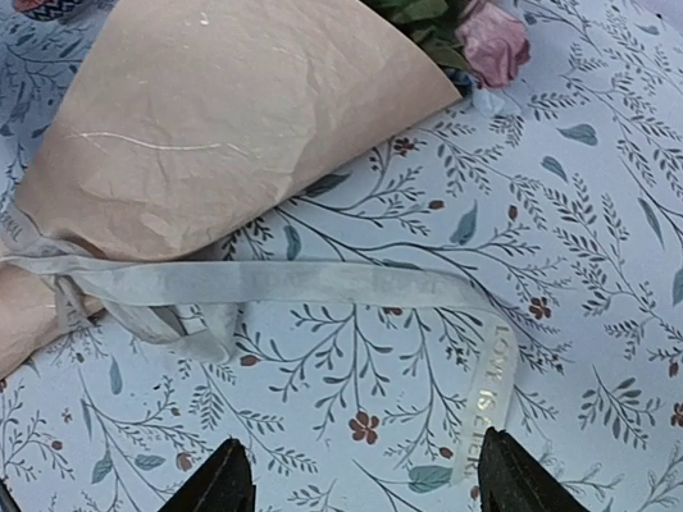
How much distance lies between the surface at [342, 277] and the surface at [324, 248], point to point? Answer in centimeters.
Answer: about 2.3 cm
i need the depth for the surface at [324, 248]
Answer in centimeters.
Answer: about 27.0 cm
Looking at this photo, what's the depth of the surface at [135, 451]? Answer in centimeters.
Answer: about 24.6 cm
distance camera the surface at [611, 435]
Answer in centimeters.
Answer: about 21.6 cm
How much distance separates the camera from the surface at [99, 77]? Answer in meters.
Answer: about 0.241 m
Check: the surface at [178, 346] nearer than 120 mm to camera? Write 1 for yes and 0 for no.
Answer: 0
